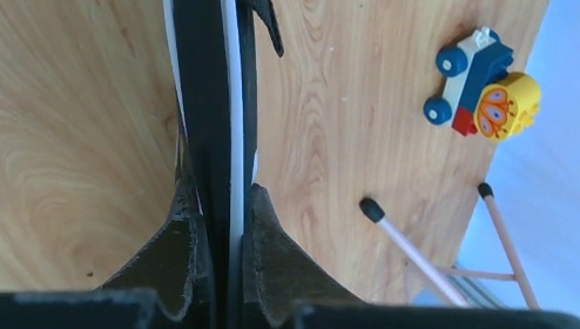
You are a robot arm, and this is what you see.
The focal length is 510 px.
**Question:** If you measured from the camera, would the spot at pixel (422, 139) or the black bag @ (201, 21) be closer?
**Answer:** The closer one is the black bag @ (201, 21).

**Question:** What depth would a depth sensor at the camera report for the spot at pixel (45, 86) in cm?
**Answer:** Roughly 25.3 cm.

**Question:** Next: the spot at pixel (364, 29) or the spot at pixel (523, 60), which is closer to the camera?
**Answer:** Closer: the spot at pixel (364, 29)

**Question:** I'd like the distance from the camera to the spot at pixel (326, 256). Measure in cm.
**Answer:** About 63.6 cm from the camera.

**Question:** Measure the black bag @ (201, 21) to the spot at pixel (45, 86), straight line. Measure in cm.
**Answer:** It comes to 18.2 cm.

